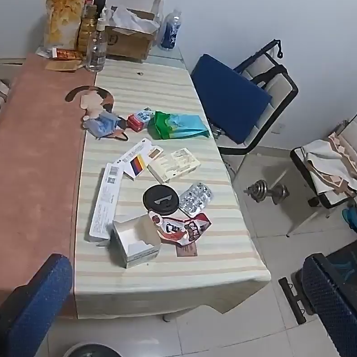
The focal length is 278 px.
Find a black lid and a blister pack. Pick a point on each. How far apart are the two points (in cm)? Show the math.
Black lid: at (161, 199), depth ≈ 69.3 cm
Blister pack: at (195, 198), depth ≈ 73.7 cm
Offset in the image plane ≈ 8.7 cm
Depth offset = 73.7 - 69.3 = 4.4 cm
Distance = √(offset in the image plane² + depth offset²) = √(8.7² + 4.4²) = 9.7 cm
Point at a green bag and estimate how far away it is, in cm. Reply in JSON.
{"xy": [178, 125], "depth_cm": 86.4}
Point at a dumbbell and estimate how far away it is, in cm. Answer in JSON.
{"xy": [268, 191], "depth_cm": 189.9}
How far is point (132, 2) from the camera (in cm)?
109.7
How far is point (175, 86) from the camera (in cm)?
108.1
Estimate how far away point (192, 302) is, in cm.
65.7
